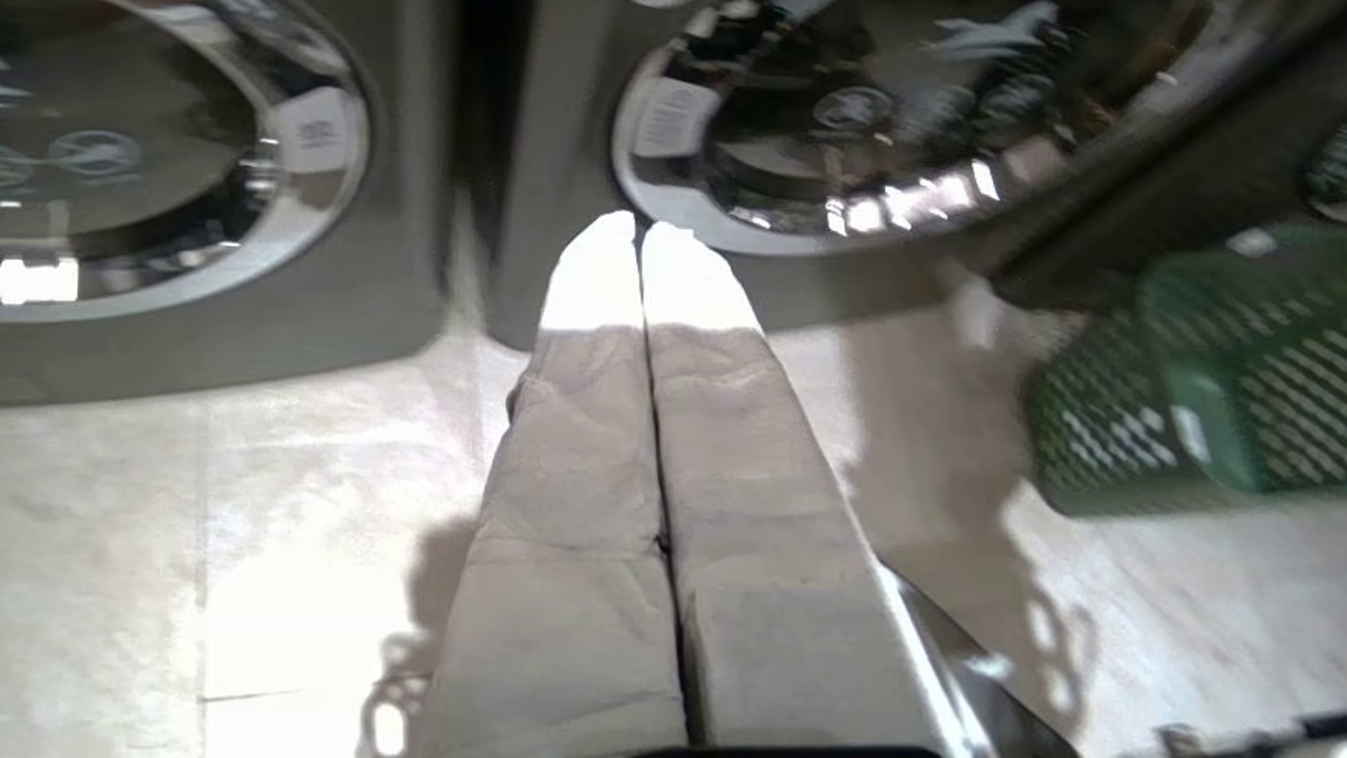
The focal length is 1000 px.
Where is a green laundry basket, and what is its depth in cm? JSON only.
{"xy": [1259, 369], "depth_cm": 122.4}
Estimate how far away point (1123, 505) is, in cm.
118.6
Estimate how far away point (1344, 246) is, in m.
1.124
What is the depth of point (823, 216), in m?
0.940
